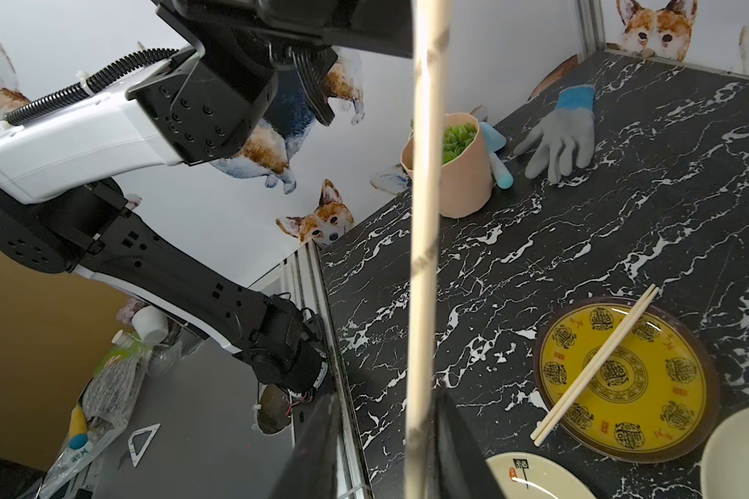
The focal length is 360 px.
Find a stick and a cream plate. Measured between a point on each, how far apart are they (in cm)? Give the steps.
Stick: pixel (552, 419), depth ≈ 34.3 cm
Cream plate: pixel (548, 497), depth ≈ 32.1 cm
Offset across the image ≈ 5.4 cm
Depth offset = 34.3 − 32.1 = 2.2 cm
Distance = √(offset across the image² + depth offset²) = √(5.4² + 2.2²) = 5.8 cm
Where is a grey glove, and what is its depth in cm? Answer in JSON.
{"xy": [562, 134], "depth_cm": 59.0}
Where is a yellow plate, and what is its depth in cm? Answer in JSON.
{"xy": [644, 412], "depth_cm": 32.8}
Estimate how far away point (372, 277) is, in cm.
64.0
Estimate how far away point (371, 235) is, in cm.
71.8
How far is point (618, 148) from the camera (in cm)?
54.6
